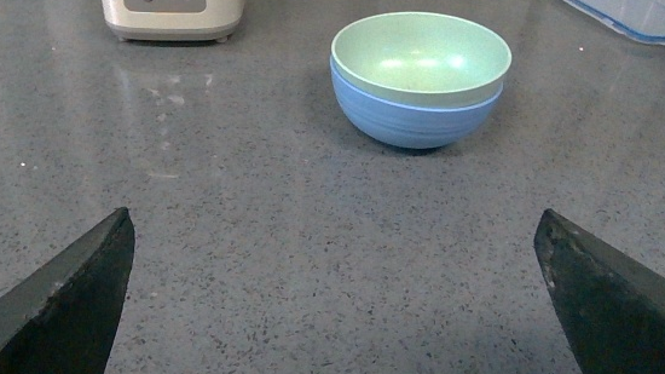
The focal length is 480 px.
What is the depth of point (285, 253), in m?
0.286
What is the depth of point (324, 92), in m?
0.451
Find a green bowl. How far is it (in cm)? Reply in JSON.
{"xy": [426, 59], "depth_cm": 44.3}
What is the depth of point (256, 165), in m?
0.356
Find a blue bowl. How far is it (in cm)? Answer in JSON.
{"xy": [397, 124], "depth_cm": 35.1}
